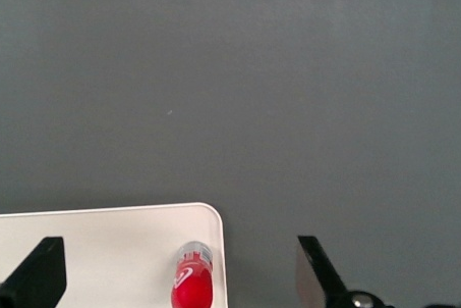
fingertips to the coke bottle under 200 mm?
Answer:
No.
